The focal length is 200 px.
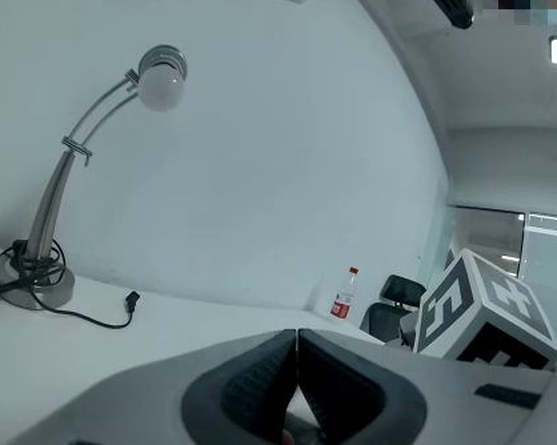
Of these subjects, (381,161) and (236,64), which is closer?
(236,64)

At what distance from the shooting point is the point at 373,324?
1037 mm

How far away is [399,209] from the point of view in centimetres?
114.4

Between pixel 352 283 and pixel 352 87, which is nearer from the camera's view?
pixel 352 283

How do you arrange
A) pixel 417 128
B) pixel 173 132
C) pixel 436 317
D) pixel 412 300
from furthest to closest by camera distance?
pixel 417 128
pixel 412 300
pixel 173 132
pixel 436 317

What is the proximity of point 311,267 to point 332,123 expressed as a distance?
57.5cm

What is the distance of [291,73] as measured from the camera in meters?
0.608

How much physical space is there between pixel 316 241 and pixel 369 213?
1.267 ft

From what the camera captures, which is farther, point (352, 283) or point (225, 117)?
point (352, 283)

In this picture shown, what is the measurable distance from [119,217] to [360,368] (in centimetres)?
53.4

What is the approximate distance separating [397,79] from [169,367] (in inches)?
63.05

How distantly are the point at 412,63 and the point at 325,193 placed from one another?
76.51 inches

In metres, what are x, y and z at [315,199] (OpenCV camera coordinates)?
(0.133, -0.087, 0.727)

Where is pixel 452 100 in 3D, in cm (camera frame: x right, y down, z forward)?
(215.9, -160.0, 181.3)

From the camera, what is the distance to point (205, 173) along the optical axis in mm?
509

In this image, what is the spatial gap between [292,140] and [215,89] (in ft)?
0.926

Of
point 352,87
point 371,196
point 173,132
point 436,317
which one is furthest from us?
point 371,196

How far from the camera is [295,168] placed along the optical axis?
0.661m

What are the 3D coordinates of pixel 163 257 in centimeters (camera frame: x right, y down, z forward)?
(-29.1, 8.6, 47.1)

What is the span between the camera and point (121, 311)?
0.309m

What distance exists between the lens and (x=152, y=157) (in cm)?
43.5

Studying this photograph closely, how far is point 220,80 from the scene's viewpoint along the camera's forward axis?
0.492m

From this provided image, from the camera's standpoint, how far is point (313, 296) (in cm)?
78.7
